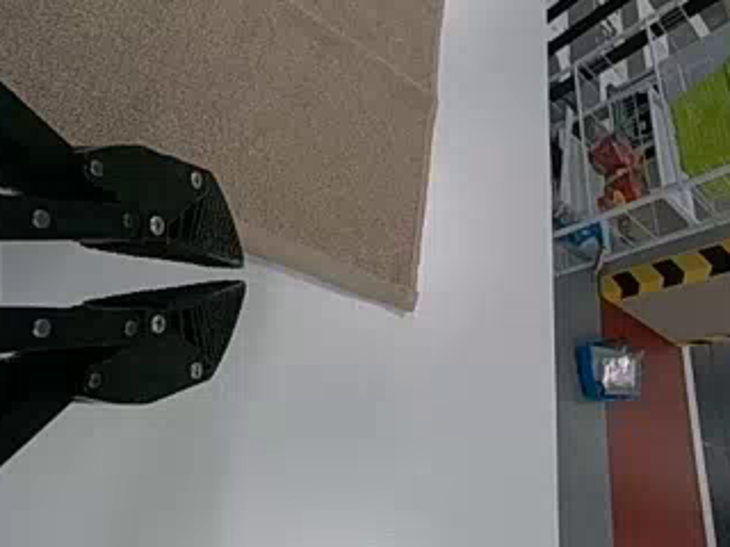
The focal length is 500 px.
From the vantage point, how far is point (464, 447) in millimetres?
347

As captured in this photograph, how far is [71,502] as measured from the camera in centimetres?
21.1

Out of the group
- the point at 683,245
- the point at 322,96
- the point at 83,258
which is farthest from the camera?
the point at 683,245

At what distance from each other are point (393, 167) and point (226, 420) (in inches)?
8.56

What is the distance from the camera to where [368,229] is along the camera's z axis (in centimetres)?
34.6

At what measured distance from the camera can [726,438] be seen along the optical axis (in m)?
2.604

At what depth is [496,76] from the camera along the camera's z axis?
20.73 inches

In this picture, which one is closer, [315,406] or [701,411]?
[315,406]

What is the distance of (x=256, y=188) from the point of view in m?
0.298

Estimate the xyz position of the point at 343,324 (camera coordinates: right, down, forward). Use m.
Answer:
(-0.013, 0.032, 0.317)

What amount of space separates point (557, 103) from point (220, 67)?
228.9 centimetres

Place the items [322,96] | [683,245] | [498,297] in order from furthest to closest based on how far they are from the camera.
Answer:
[683,245] > [498,297] > [322,96]

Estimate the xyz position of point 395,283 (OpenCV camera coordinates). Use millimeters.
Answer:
(23, 7, 351)

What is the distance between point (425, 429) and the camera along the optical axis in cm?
33.2

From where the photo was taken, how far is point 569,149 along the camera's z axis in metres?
1.995

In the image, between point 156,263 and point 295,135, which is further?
point 295,135

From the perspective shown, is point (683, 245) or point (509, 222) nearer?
point (509, 222)

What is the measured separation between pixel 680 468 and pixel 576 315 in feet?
3.221

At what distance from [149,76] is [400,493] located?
0.281 metres

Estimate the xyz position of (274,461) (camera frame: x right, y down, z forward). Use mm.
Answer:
(-47, 99, 266)

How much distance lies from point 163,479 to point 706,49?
2056mm

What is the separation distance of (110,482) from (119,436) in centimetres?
1.9

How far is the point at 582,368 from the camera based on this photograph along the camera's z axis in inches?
73.78
